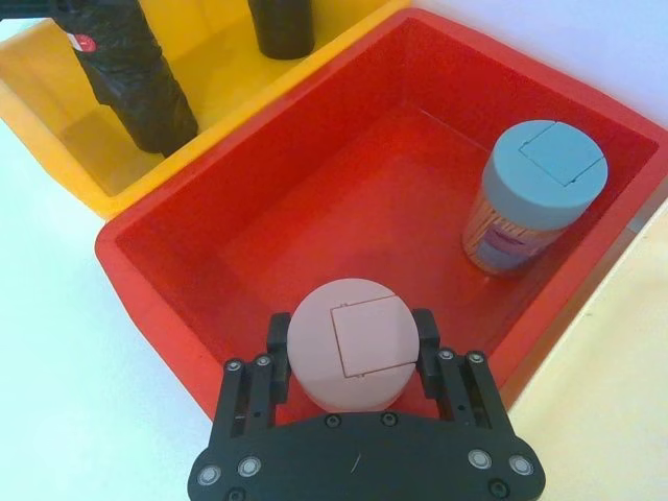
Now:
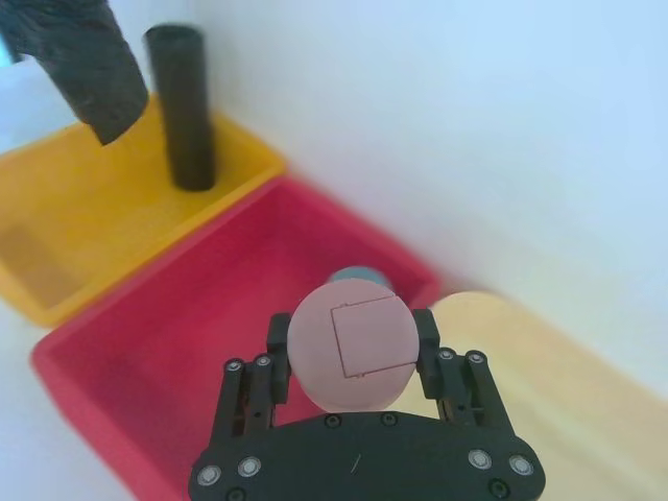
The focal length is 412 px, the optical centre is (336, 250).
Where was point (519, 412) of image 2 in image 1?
out of view
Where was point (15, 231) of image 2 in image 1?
[90, 118]
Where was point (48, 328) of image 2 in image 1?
[112, 216]
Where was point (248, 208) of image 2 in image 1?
[363, 56]
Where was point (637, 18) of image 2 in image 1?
out of view
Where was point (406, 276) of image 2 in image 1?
[615, 139]
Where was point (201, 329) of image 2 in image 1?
[307, 227]
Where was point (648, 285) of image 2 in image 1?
out of view
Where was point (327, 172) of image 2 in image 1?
out of view
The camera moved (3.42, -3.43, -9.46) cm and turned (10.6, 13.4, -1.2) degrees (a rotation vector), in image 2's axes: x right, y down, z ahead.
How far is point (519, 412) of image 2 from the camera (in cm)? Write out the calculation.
Same point in image 1: out of view, so can't triangulate
Estimated depth ≈ 33.4 cm
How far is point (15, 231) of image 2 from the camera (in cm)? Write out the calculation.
Same point in image 1: (90, 118)
Lens distortion: small
Corrected for the turn = (90, 118) rotated by (-10.6, -13.4, 1.2) degrees = (-45, 175)
Shift in x = -45 − 15 = -60 px
Pixels from centre = -45 − 336 = -381 px
Depth = (focal length × move right − pixels from centre × move ahead) / shift = (412 × 3.42 − (-381) × (-9.46)) / (-60) = (1409.04 − 3604.26) / (-60) = -2195.22 / (-60) = 36.6 cm
